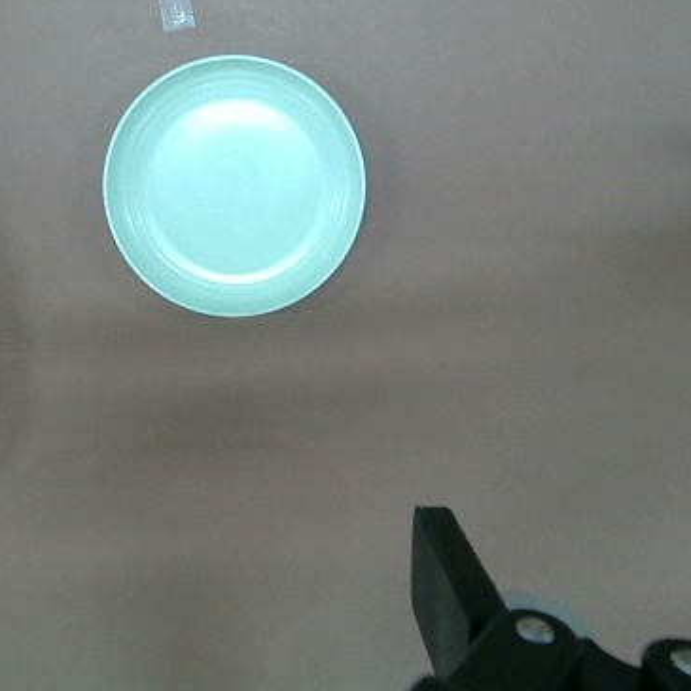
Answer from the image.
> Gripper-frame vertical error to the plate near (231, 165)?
up: 3.4 in
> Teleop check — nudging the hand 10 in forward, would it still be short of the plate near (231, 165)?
yes
